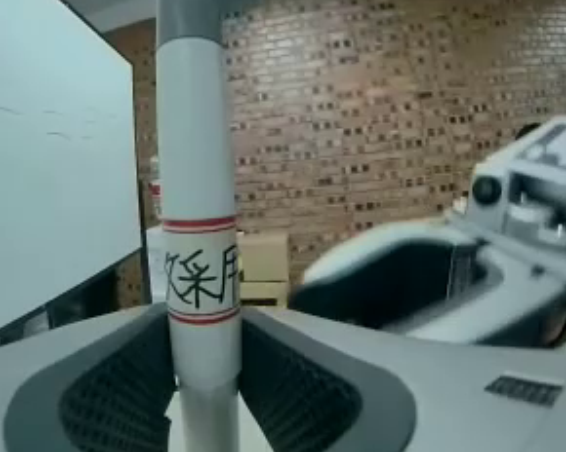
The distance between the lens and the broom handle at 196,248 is 0.09m.
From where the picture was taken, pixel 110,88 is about 0.91m away.
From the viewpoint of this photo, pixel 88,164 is 0.79m away.
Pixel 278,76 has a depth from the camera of 1.86m.
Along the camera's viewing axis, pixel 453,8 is 1.76m out.
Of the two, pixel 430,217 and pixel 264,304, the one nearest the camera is pixel 264,304.
